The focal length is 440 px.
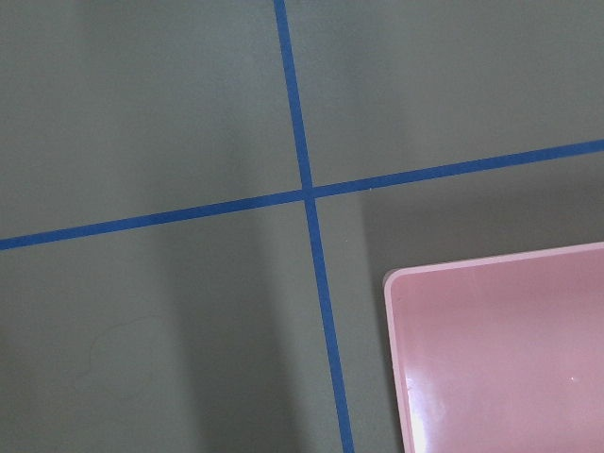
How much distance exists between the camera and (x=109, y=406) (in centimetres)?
41.3

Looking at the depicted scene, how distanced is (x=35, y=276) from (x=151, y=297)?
116 mm

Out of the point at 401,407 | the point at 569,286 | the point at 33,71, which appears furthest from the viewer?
the point at 33,71

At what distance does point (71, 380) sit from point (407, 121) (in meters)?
0.400

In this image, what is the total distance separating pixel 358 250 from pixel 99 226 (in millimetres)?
246

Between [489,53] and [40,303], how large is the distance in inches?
19.02

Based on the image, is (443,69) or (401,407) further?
(443,69)

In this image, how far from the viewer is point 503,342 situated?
0.390 m

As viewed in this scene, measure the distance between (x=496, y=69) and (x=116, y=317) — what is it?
0.422 metres

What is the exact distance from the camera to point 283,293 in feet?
1.329

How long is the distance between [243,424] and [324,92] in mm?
318

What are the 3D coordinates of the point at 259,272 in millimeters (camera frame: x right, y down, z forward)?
(-41, 44, 407)

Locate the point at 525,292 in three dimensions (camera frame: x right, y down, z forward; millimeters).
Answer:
(198, 60, 390)

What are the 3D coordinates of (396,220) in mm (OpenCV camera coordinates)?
(86, -4, 400)

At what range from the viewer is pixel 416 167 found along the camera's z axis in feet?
1.313

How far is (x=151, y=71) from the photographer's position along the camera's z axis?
0.417 meters

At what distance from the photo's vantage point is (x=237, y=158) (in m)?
0.410

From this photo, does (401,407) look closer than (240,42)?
Yes

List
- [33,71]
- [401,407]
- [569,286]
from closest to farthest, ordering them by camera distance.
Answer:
[401,407], [569,286], [33,71]

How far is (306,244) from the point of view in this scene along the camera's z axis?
405mm

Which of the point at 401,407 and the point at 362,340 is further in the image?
the point at 362,340

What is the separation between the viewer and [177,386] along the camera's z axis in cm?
40.9

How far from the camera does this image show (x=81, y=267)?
41.7 cm
